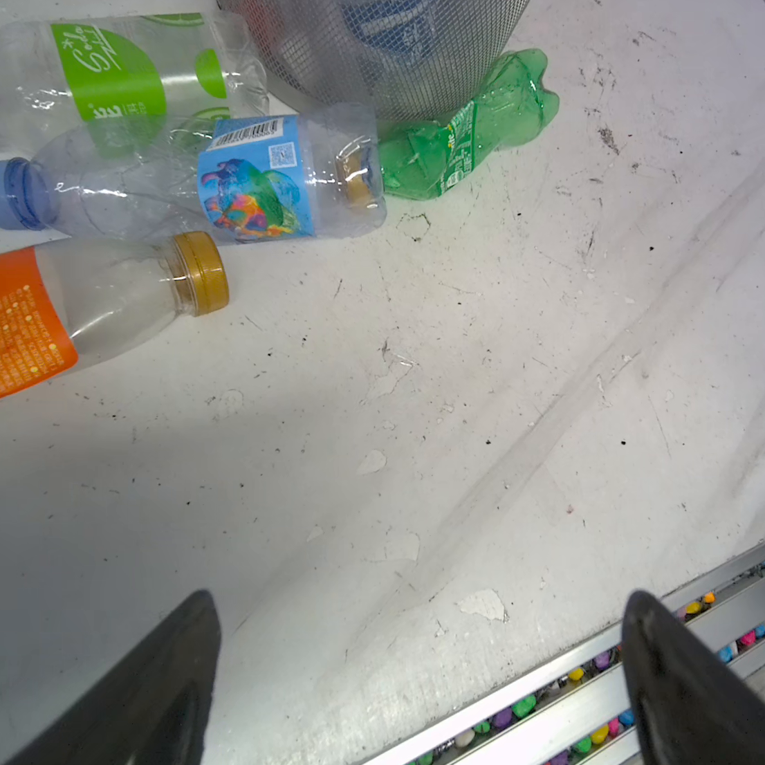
To get my fingers lined up with the all-green bottle at (431, 155), which way and how far do I move sideways? -> Estimate: 0.7cm right.
Which horizontal and vertical shift centers the end effector on the blue-capped bottle at (144, 178)? -> Go 14.5cm left and 5.5cm up.
Relative to the gripper's current aim, how far over and up or down is the green label at (112, 77)? -> Translate 15.4cm left and 9.9cm up.
how far left or right do the fingers have to go to be in line with the blue label at (251, 163) -> 7.8cm left to line up with the blue label at (251, 163).
Tell me how much farther the gripper must advance to line up with the green label at (112, 77). -> Approximately 20.9cm.
